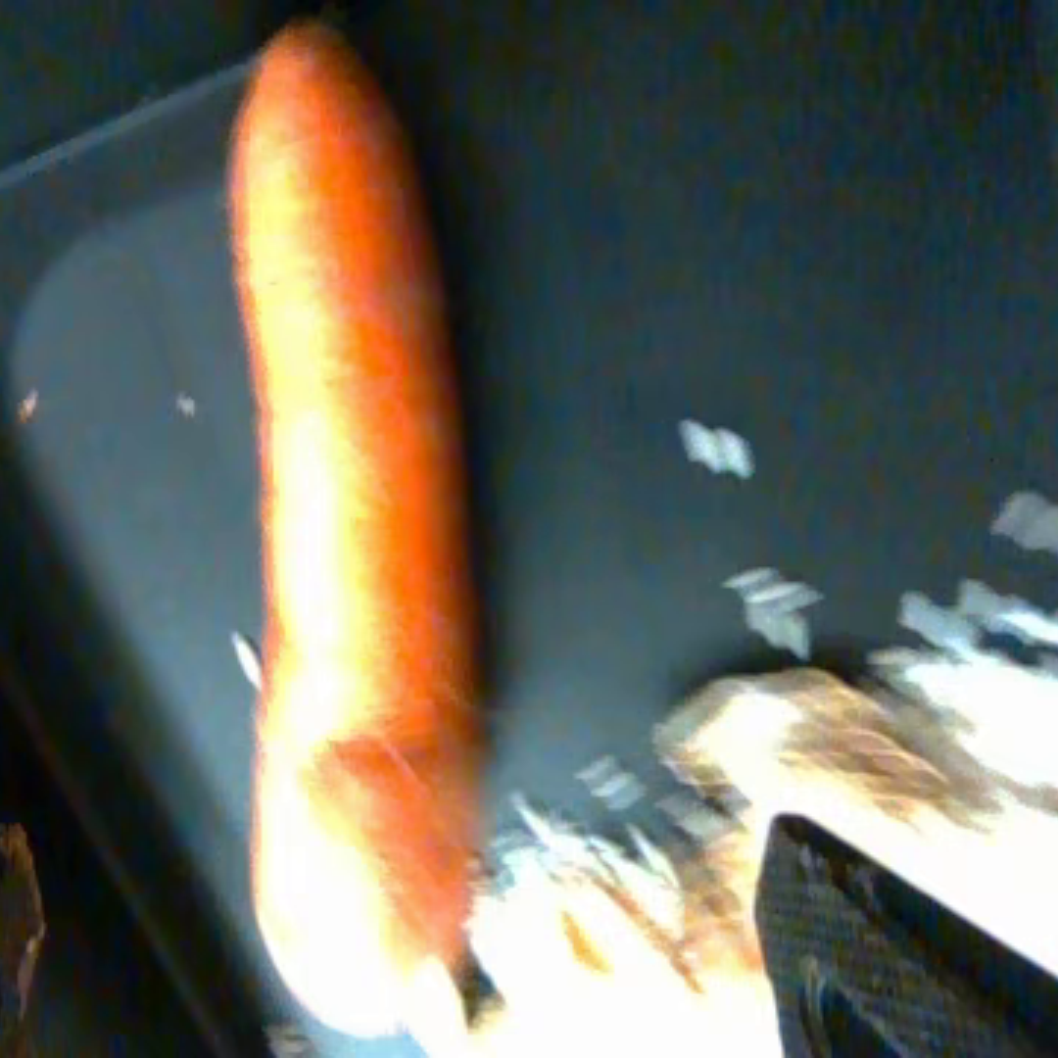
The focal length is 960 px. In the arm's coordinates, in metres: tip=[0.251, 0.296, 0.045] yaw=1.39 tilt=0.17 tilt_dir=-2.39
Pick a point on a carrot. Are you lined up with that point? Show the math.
Carrot: at (365, 783)
Spot straight below the gripper: (436, 678)
Gap right in the image ≈ -0.009 m
Gap up in the image ≈ -0.014 m
Image right, in the arm's axes = (cos(yaw), sin(yaw)) = (cos(1.39), sin(1.39)) = (0.180, 0.984)
Image up, in the arm's axes = (-sin(yaw), cos(yaw)) = (-0.984, 0.180)
Move = gap right × image right + gap up × image up = -0.009 × (0.180, 0.984) + (-0.014) × (-0.984, 0.180) = (0.012, -0.011) m
New position = tip + move = (0.251, 0.296) + (0.012, -0.011) = (0.263, 0.285) m
Distance to move = √(0.012² + (-0.011)²) = 0.016 m
Lined up (within 0.02 m)? 0.016 < 0.02, so yes
